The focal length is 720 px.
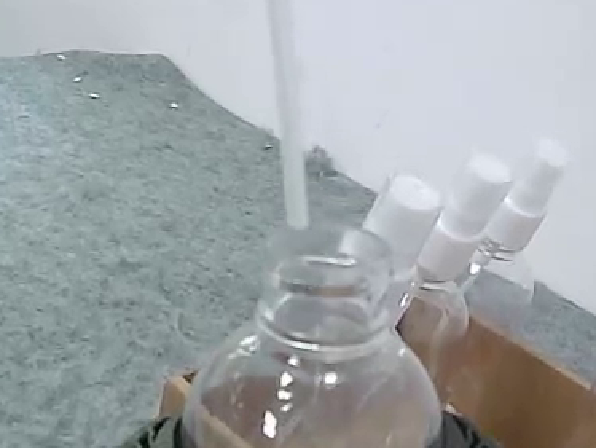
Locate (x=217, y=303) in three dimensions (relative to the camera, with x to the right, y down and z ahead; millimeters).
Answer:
(-44, 44, 394)

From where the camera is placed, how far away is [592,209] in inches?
18.32

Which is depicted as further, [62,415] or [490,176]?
[62,415]

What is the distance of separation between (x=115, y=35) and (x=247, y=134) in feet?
0.82

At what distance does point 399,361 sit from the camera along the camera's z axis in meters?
0.12

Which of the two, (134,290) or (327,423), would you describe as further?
(134,290)

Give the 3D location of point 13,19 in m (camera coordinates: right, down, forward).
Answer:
(-0.350, -0.250, 0.938)

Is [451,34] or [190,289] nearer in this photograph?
[190,289]

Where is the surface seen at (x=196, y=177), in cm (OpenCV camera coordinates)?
(-7.4, -3.3, 53.5)

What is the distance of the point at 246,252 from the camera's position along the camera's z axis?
0.45 meters

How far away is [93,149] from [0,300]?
20.4 cm

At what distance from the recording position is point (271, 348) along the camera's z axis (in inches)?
4.68

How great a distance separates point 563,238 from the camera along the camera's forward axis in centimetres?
48.1

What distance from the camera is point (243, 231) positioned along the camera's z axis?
0.48 meters

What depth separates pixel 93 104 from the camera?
62.5 centimetres

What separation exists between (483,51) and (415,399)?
42.5 centimetres

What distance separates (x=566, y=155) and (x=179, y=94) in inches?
14.44

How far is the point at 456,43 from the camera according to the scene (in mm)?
518

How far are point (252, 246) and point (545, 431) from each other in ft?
0.72

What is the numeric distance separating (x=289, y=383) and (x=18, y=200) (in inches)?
15.02

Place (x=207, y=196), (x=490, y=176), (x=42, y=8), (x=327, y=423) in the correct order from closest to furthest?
(x=327, y=423)
(x=490, y=176)
(x=207, y=196)
(x=42, y=8)

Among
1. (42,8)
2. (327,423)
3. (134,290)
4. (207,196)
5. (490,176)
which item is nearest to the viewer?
(327,423)

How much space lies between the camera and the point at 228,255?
1.456ft
